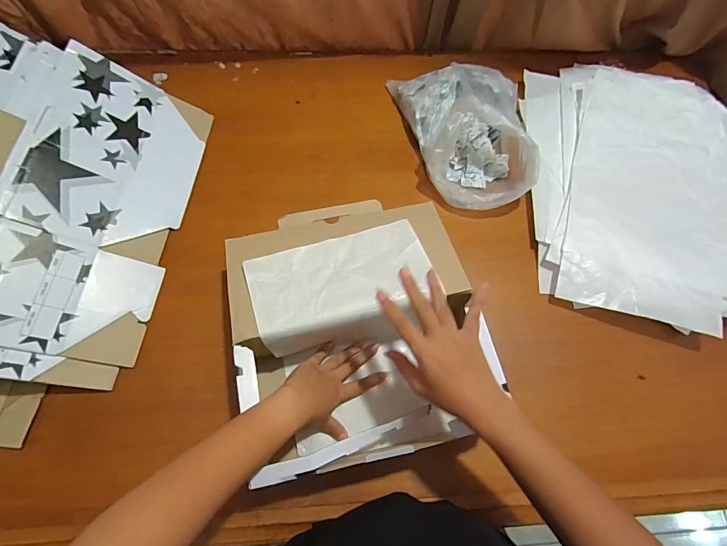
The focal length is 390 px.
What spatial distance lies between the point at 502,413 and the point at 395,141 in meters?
0.465

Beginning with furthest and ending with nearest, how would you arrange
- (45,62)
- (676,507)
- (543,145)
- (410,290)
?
1. (543,145)
2. (45,62)
3. (676,507)
4. (410,290)

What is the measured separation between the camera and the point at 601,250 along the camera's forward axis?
549 millimetres

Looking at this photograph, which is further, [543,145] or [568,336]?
[543,145]

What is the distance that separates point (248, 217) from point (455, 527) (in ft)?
1.624

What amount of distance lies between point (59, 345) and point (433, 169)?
0.545 m

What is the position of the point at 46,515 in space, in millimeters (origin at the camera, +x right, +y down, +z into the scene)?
(-369, 282, 445)

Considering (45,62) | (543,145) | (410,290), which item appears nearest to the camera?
(410,290)

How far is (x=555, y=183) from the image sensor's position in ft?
2.002

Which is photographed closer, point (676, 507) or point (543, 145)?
point (676, 507)

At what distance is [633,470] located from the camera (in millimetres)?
486

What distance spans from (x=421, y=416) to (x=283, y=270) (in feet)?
0.796

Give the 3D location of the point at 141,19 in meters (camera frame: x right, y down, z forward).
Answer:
(-0.363, -0.413, 0.649)

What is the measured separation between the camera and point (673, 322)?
0.509 metres

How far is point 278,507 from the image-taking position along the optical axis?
44.8 centimetres

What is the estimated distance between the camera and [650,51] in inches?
28.76

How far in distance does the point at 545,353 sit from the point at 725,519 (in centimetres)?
115.5

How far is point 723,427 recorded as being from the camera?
503mm

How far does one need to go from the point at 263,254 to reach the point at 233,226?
15.0 cm

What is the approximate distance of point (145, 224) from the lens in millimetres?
556

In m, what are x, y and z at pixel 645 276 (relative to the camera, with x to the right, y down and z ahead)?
(0.382, 0.005, 0.526)

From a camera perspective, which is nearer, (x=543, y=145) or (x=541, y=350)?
(x=541, y=350)

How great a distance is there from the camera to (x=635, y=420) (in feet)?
1.671
